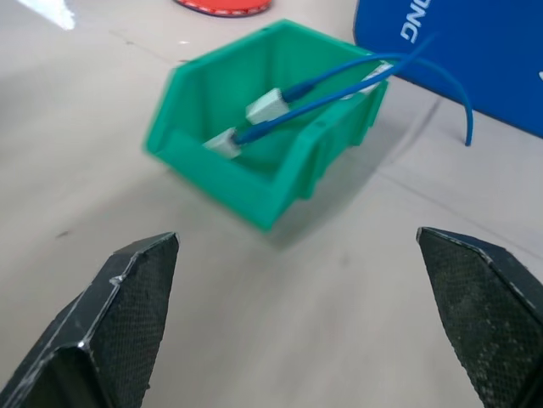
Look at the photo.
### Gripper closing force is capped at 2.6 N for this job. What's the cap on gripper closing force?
Closing force is capped at 2.6 N.

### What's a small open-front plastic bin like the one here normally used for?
Storing and sorting small parts

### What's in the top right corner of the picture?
A blue panel with white lettering

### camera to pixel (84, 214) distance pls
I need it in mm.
Approximately 239 millimetres.

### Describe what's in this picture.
A gripper's two black textured fingers face a light tabletop with a green plastic bin holding blue cables with white connectors, with a red object and a blue panel at the top edge.

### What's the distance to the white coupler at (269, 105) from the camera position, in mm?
Approximately 292 millimetres.

